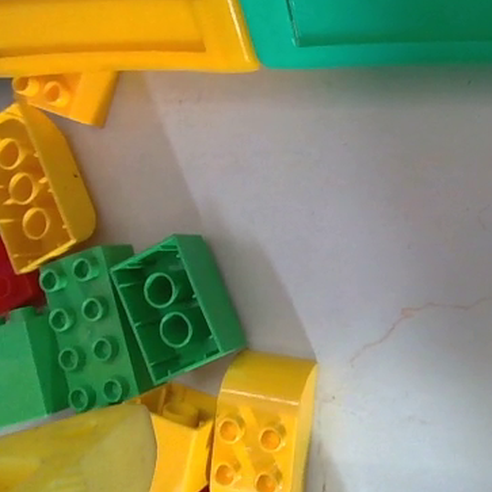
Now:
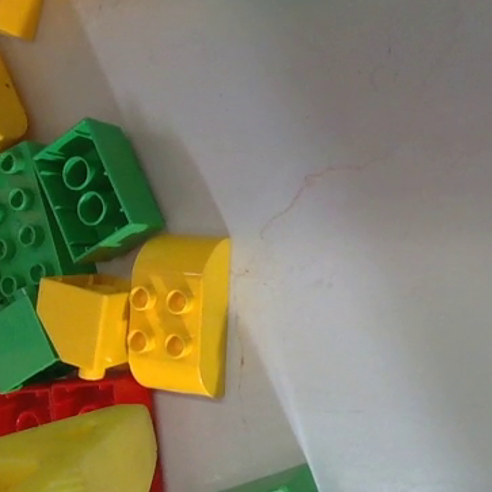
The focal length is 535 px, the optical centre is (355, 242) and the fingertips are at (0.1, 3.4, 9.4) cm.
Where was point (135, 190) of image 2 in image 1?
[221, 310]
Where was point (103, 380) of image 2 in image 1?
out of view
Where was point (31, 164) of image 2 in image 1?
[107, 272]
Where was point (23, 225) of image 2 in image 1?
[97, 337]
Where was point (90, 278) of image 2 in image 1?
[162, 390]
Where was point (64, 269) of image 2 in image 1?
[140, 386]
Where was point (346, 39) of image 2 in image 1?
[454, 174]
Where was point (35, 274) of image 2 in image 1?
[109, 391]
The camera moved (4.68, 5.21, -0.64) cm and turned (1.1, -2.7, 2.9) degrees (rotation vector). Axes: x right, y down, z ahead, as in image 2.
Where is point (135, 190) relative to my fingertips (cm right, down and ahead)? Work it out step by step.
Same point in image 1: (221, 310)
Lens distortion: small
Without the rotation = (221, 310) rotated by (-1.1, 2.7, -2.9) degrees = (251, 326)
Parallax in y = 326 - 190 = 136 px
Pixels from centre = 326 - 242 = 84 px
Depth = (focal length * move down - pixels from centre * move ahead) / parallax = (535 * 5.21 - 84 * (-0.64)) / 136 = (2787.35 - (-53.76)) / 136 = 2841.11 / 136 = 20.9 cm
Right of the camera = (x - centre x) * depth / focal length = (135 - 355) * 20.9 / 535 = -8.6 cm
Down from the camera = (y - centre y) * depth / focal length = (190 - 242) * 20.9 / 535 = -2.0 cm
From the fingertips = (right, down, depth) - fingertips = (-8.6, -2.0, 20.9) - (0.1, 3.4, 9.4) = (-8.7, -5.4, 11.5) cm
Would the fingertips close on that exact spot? no
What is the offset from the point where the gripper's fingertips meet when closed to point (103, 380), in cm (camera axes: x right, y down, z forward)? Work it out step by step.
Same point in image 1: out of view, so can't triangulate
Estimated depth ≈ 20.3 cm
Right of the camera = (x - centre x) * depth / focal length = (103 - 355) * 20.3 / 535 = -9.6 cm
Down from the camera = (y - centre y) * depth / focal length = (380 - 242) * 20.3 / 535 = 5.2 cm
From the fingertips = (right, down, depth) - fingertips = (-9.6, 5.2, 20.3) - (0.1, 3.4, 9.4) = (-9.7, 1.8, 10.9) cm
Would the fingertips close on that exact spot? no
